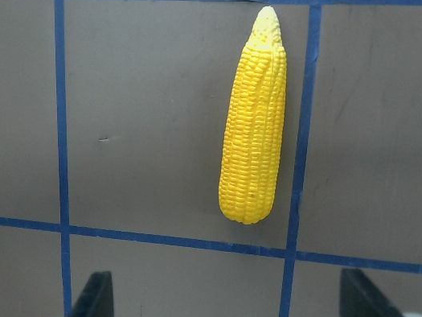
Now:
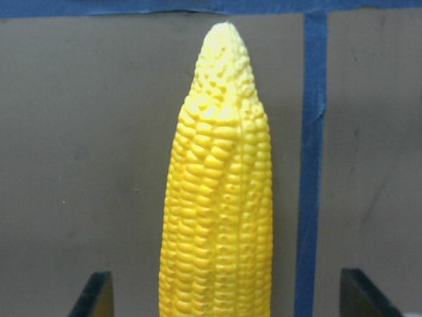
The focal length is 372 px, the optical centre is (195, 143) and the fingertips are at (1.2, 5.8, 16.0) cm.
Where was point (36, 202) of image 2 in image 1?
[157, 100]
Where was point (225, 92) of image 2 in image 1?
[266, 38]
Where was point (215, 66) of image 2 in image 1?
[263, 25]
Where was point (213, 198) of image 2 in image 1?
[256, 87]
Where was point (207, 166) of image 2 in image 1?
[255, 72]
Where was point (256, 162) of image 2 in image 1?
[279, 73]
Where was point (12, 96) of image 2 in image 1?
[153, 41]
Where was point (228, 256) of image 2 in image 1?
[262, 116]
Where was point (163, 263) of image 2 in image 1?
[227, 124]
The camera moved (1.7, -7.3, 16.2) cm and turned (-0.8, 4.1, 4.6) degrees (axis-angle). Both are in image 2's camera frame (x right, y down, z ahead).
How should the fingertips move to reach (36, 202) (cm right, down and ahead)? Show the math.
Match in image 1: (157, 100)
Lens distortion: small
Corrected for the turn = (157, 100) rotated by (0.8, -4.1, -4.6) degrees = (126, 99)
Disparity in y = 99 - 202 = -103 px
Pixels from centre = 99 - 143 = -44 px
Depth = (focal length · move down - pixels from centre · move ahead) / disparity = (372 · (-7.3) - (-44) · 16.2) / (-103) = (-2715.6 - (-712.8)) / (-103) = -2002.8 / (-103) = 19.4 cm
Right of the camera = (x - centre x) · depth / focal length = (36 - 195) · 19.4 / 372 = -8.3 cm
Down from the camera = (y - centre y) · depth / focal length = (202 - 143) · 19.4 / 372 = 3.1 cm
From the fingertips = (right, down, depth) - fingertips = (-8.3, 3.1, 19.4) - (1.2, 5.8, 16.0) = (-9.5, -2.7, 3.4) cm
Would closing now pinch that exact spot? no
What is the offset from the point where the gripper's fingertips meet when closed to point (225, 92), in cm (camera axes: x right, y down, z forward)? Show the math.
Match in image 1: (266, 38)
Lens distortion: small
Corrected for the turn = (266, 38) rotated by (0.8, -4.1, -4.6) degrees = (230, 29)
Disparity in y = 29 - 92 = -63 px
Pixels from centre = 29 - 143 = -114 px
Depth = (focal length · move down - pixels from centre · move ahead) / disparity = (372 · (-7.3) - (-114) · 16.2) / (-63) = (-2715.6 - (-1846.8)) / (-63) = -868.8 / (-63) = 13.8 cm
Right of the camera = (x - centre x) · depth / focal length = (225 - 195) · 13.8 / 372 = 1.1 cm
Down from the camera = (y - centre y) · depth / focal length = (92 - 143) · 13.8 / 372 = -1.9 cm
From the fingertips = (right, down, depth) - fingertips = (1.1, -1.9, 13.8) - (1.2, 5.8, 16.0) = (-0.1, -7.7, -2.2) cm
Would closing now pinch that exact spot? no
